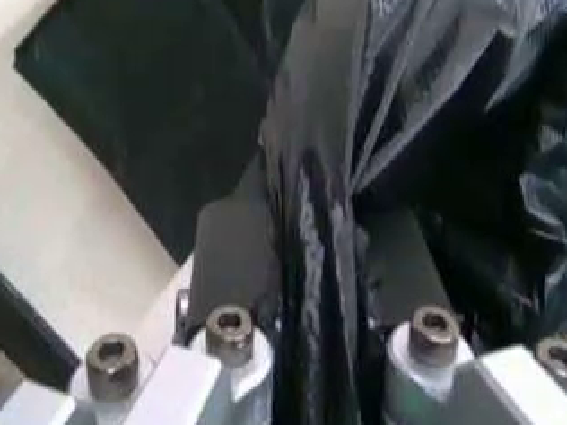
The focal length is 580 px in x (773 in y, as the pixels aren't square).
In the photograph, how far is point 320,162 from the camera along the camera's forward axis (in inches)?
4.31

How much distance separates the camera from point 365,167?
0.377ft

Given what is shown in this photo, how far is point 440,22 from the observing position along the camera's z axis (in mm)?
121

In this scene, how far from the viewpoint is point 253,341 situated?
0.301 feet

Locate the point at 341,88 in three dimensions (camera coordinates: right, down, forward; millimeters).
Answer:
(11, -18, 113)

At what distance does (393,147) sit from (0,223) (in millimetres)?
407

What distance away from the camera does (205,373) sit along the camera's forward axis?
0.080m

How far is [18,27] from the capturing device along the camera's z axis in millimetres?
359

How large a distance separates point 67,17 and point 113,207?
14.4 centimetres

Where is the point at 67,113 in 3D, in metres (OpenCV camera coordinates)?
(-0.131, -0.045, 0.347)

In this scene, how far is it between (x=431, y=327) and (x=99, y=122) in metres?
0.300

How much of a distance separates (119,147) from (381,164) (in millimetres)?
279

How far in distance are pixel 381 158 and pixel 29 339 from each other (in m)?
0.491

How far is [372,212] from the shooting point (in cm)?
11.8

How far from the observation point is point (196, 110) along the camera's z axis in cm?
35.8

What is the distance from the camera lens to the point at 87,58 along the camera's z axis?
33.2cm

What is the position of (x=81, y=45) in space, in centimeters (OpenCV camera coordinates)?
(-11.5, -7.2, 32.8)

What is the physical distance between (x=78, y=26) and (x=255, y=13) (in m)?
0.100
